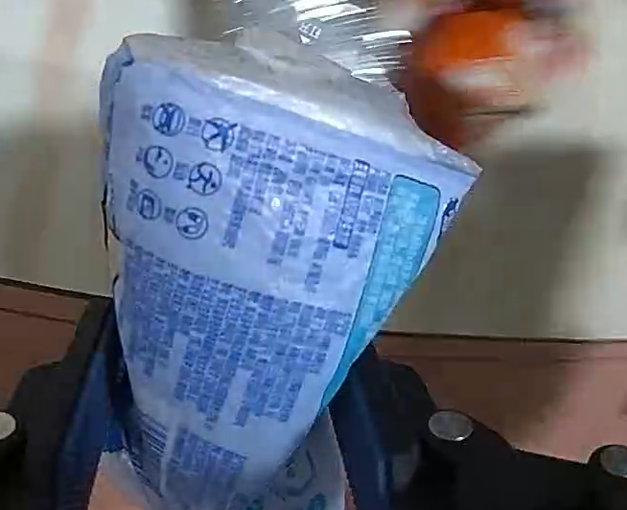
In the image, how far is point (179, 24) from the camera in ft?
0.55

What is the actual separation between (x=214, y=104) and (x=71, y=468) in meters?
0.05

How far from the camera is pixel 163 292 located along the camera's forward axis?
0.279 feet

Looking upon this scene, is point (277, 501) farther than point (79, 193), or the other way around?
point (79, 193)

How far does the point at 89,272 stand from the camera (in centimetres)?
18.0

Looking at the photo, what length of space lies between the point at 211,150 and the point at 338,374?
0.04 m

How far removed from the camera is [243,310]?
0.08m

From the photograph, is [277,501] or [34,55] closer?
[277,501]

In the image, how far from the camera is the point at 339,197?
80 mm

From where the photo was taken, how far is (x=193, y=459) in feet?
0.31

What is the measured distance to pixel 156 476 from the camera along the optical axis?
100 mm

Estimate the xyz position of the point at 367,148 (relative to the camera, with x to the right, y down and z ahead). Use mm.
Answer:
(7, -14, 79)

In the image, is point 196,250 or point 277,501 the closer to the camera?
point 196,250

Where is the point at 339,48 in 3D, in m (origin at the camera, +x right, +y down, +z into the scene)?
(0.010, -0.066, 0.184)

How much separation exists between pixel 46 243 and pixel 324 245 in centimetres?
12.4

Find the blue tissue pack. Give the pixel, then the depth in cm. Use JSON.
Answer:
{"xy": [262, 287], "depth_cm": 8.3}

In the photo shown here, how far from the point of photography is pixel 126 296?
91mm

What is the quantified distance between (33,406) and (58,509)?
0.02 meters
